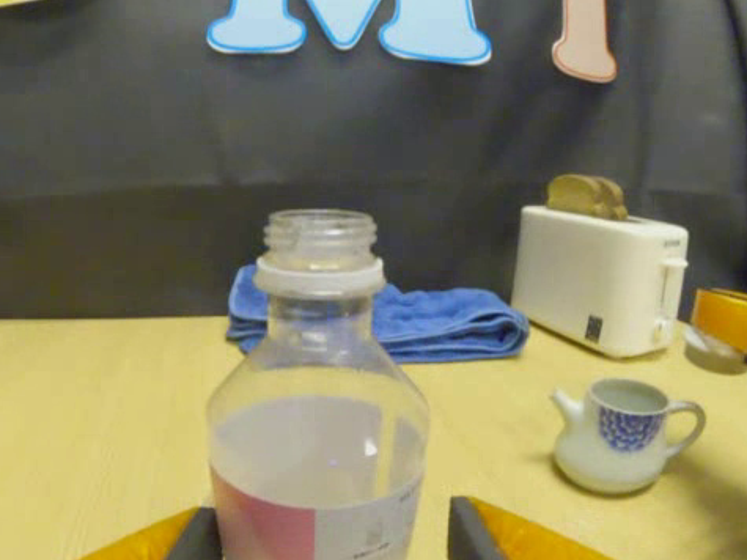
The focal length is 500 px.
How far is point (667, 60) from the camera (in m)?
0.627
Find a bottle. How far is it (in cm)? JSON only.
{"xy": [316, 411], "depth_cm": 12.0}
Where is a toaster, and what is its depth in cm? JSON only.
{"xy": [596, 293], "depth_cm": 52.2}
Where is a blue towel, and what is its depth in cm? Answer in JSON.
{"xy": [456, 324], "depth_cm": 56.5}
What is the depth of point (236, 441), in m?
0.123
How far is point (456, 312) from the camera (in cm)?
61.4
